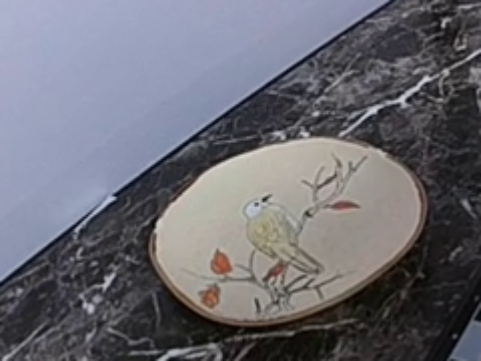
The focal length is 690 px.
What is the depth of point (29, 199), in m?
0.583
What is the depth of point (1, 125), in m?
0.541
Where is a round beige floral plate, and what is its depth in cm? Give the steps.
Location: (289, 225)
Edge pixels: (162, 279), (415, 178)
Apparent span = sqrt((415 - 162)^2 + (279 - 178)^2) = 272 px
Actual span: about 19.4 cm
Distance from the camera = focal length * actual span / apparent span = 690 * 19.4 / 272 = 49.2 cm
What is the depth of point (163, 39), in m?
0.627
